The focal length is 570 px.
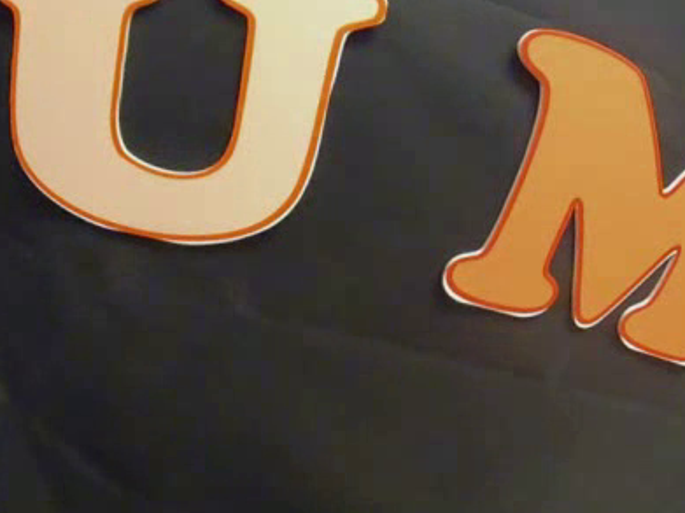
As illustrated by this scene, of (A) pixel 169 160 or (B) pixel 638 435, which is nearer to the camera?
(A) pixel 169 160

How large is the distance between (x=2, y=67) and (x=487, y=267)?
0.477 metres

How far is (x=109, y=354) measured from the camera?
1.653ft

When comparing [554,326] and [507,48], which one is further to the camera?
[554,326]

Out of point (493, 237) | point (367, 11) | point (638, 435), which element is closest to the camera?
point (367, 11)

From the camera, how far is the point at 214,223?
0.458 meters

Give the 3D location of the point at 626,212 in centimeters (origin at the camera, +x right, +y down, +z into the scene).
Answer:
(26.4, -5.9, 47.1)

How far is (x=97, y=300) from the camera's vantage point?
1.596ft

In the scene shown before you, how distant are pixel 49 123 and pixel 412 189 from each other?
306mm

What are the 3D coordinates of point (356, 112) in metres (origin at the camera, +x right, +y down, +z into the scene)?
(0.016, -0.126, 0.424)

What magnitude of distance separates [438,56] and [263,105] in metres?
0.144

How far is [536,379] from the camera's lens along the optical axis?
523mm

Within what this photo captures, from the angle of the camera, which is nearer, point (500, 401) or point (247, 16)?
point (247, 16)

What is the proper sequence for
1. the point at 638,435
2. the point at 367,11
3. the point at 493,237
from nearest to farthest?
the point at 367,11
the point at 493,237
the point at 638,435

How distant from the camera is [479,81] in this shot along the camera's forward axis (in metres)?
0.423

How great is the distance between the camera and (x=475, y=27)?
0.404 m

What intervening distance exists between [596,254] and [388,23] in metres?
0.280

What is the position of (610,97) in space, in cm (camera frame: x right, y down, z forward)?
(23.2, -16.1, 41.9)

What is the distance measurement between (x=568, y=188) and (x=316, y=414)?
332 mm

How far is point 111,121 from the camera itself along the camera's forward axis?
0.427m

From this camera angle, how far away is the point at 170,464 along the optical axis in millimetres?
553

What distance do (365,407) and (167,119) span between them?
339mm

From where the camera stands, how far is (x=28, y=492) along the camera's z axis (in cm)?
64.2
